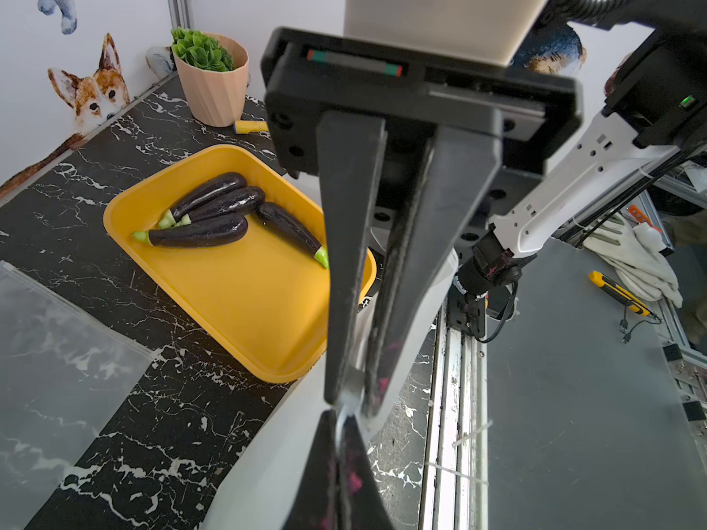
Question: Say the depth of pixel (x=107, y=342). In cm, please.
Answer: The depth is 36.8 centimeters.

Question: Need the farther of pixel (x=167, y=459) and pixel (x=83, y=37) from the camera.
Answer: Farther: pixel (x=83, y=37)

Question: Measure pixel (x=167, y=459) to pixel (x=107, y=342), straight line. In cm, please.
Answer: Straight line: 15.9 centimeters.

